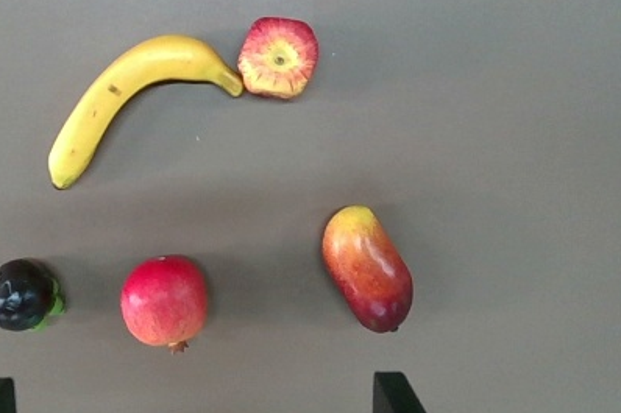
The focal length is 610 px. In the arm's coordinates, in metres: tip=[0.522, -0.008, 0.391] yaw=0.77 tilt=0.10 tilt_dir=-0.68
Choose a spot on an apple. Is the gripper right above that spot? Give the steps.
Apple: pixel (280, 55)
Where the gripper would land: (221, 147)
Error right in the picture ≈ 0.050 m
Error up in the picture ≈ 0.084 m
Picture right, in the arm's axes = (cos(yaw), sin(yaw)) = (cos(0.77), sin(0.77)) = (0.718, 0.696)
Picture up, in the arm's axes = (-sin(yaw), cos(yaw)) = (-0.696, 0.718)
Move = error right × picture right + error up × picture up = 0.050 × (0.718, 0.696) + 0.084 × (-0.696, 0.718) = (-0.023, 0.095) m
Goal = tip + move = (0.522, -0.008) + (-0.023, 0.095) = (0.499, 0.087) m
Length of the move = √((-0.023)² + 0.095²) = 0.098 m
Lined up (within 0.02 m)? 0.098 ≥ 0.02, so no
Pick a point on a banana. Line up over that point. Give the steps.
Banana: pixel (164, 58)
Where the gripper would land: (221, 147)
Error right in the picture ≈ -0.044 m
Error up in the picture ≈ 0.082 m
Picture right, in the arm's axes = (cos(yaw), sin(yaw)) = (cos(0.77), sin(0.77)) = (0.718, 0.696)
Picture up, in the arm's axes = (-sin(yaw), cos(yaw)) = (-0.696, 0.718)
Move = error right × picture right + error up × picture up = -0.044 × (0.718, 0.696) + 0.082 × (-0.696, 0.718) = (-0.089, 0.028) m
Goal = tip + move = (0.522, -0.008) + (-0.089, 0.028) = (0.433, 0.020) m
Length of the move = √((-0.089)² + 0.028²) = 0.093 m
Lined up to begin with (within 0.02 m)? 0.093 ≥ 0.02, so no
